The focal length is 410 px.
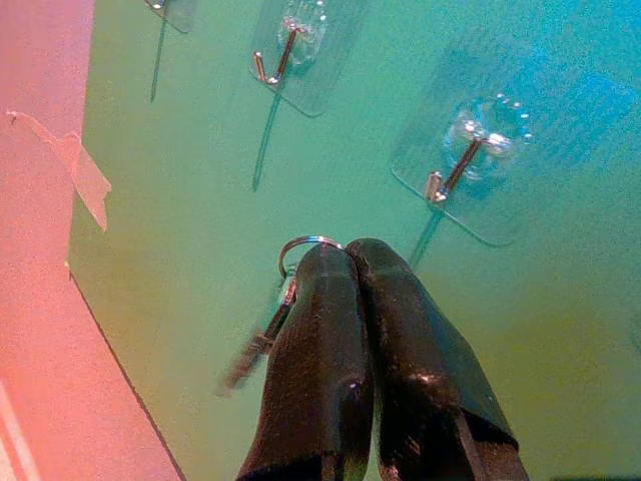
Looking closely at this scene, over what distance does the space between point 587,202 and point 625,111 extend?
2.5 centimetres

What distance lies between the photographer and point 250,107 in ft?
0.630

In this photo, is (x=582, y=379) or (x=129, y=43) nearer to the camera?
(x=582, y=379)

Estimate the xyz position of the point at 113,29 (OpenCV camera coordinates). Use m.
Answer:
(-0.132, -0.132, 0.259)

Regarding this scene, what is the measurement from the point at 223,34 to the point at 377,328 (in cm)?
17.8

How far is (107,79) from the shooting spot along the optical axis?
27.6 cm

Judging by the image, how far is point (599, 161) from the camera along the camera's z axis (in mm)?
110

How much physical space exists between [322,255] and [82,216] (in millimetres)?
330

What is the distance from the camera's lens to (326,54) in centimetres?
16.0

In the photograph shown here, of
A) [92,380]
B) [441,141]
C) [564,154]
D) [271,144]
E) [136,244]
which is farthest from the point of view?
[92,380]

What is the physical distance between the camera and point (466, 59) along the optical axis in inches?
5.01

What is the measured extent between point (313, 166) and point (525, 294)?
0.312 ft

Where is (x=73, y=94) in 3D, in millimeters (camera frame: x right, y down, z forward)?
(-194, -110, 318)

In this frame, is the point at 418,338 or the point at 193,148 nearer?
the point at 418,338

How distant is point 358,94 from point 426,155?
1.45 inches

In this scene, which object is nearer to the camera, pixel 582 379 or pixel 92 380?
pixel 582 379

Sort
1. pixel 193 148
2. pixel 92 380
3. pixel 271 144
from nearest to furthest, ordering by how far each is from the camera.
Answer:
pixel 271 144, pixel 193 148, pixel 92 380

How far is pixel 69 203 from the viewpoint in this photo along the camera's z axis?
36.0 cm

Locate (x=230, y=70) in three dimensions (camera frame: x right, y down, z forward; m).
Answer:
(-0.043, -0.080, 0.196)

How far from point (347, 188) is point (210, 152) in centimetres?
9.2

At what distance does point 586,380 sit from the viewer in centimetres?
12.0

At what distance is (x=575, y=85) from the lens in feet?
0.363

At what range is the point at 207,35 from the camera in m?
0.202
